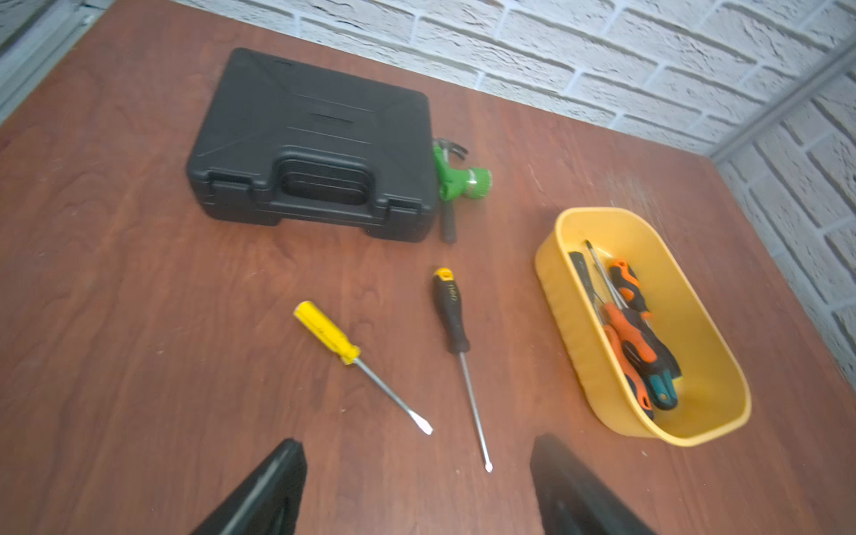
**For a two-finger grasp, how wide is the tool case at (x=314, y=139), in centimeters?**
26.1 centimeters

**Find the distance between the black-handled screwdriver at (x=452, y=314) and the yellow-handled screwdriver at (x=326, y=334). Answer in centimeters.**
12.5 centimeters

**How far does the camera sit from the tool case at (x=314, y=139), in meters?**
0.308 meters

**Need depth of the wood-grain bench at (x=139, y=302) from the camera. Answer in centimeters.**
26.1 centimeters

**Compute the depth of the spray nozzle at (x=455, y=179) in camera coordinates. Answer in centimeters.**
37.1 centimeters

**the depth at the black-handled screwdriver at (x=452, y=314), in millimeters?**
311 millimeters

